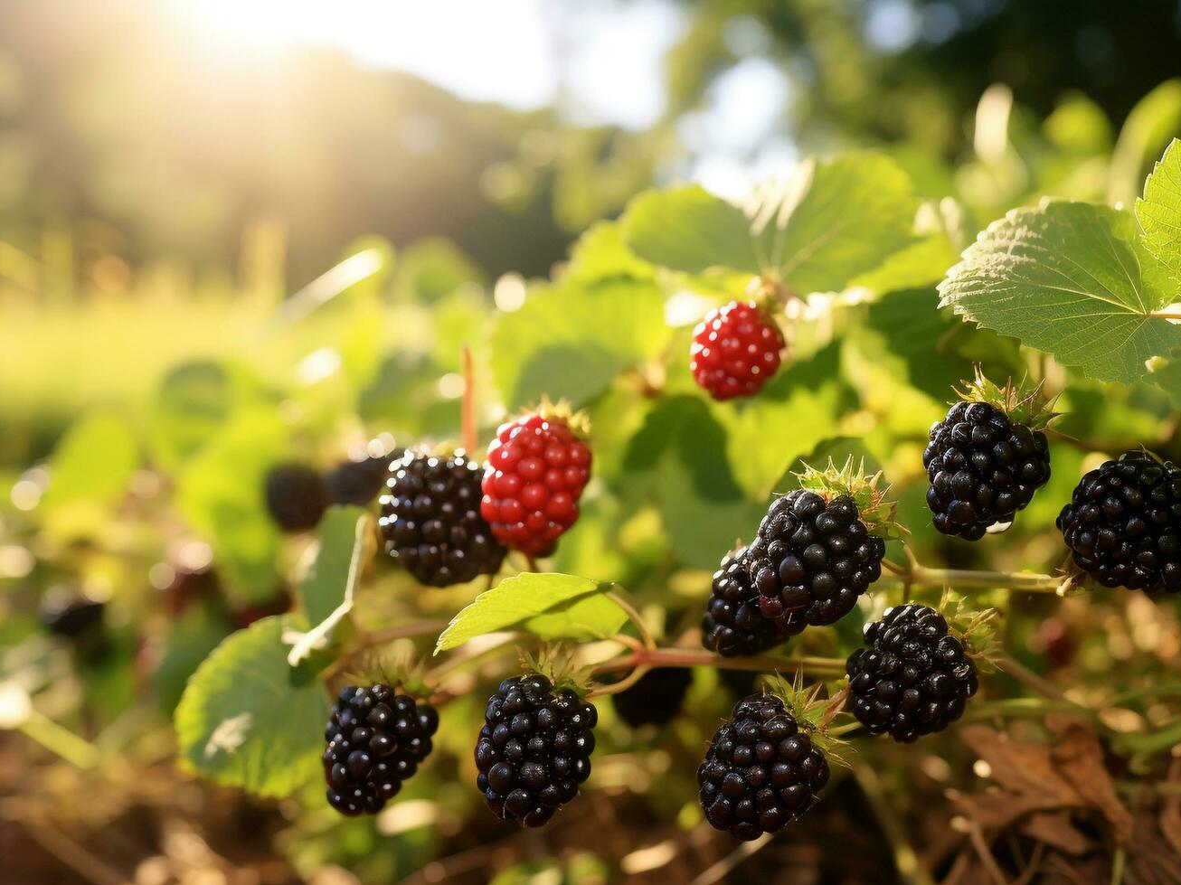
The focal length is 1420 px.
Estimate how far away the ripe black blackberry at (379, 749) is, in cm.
23.9
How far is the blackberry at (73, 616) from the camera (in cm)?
43.8
